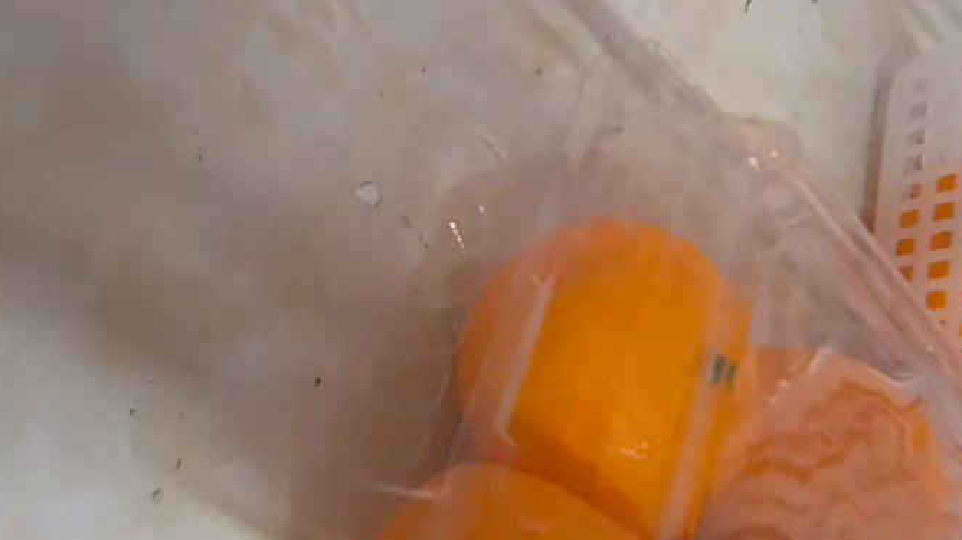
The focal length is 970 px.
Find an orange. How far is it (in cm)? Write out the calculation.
Pixel: (611, 323)
Edge pixels: (550, 479), (677, 237)
Size in the image = sqrt((677 - 550)^2 + (479 - 237)^2) = 273 px
Real size ≈ 6.2 cm
Depth = focal length * real size / size in the image = 970 * 6.2 / 273 = 22.0 cm
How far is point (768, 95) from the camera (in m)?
0.35
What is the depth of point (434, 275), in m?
0.24
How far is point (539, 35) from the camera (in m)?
0.27
